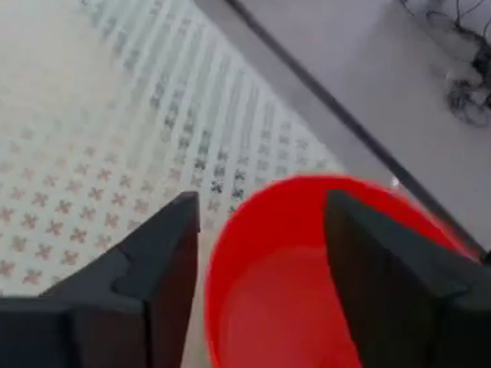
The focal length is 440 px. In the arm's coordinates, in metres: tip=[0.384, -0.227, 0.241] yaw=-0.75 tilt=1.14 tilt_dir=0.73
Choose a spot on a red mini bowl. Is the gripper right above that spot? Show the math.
Red mini bowl: at (275, 321)
Spot straight below the gripper: (192, 342)
Error right in the picture ≈ 0.037 m
Error up in the picture ≈ 0.012 m
Picture right, in the arm's axes = (cos(yaw), sin(yaw)) = (cos(-0.75), sin(-0.75)) = (0.732, -0.682)
Picture up, in the arm's axes = (-sin(yaw), cos(yaw)) = (0.682, 0.732)
Move = error right × picture right + error up × picture up = 0.037 × (0.732, -0.682) + 0.012 × (0.682, 0.732) = (0.035, -0.016) m
New position = tip + move = (0.384, -0.227) + (0.035, -0.016) = (0.419, -0.243) m
Distance to move = √(0.035² + (-0.016)²) = 0.038 m
Lined up (within 0.02 m)? 0.038 ≥ 0.02, so no
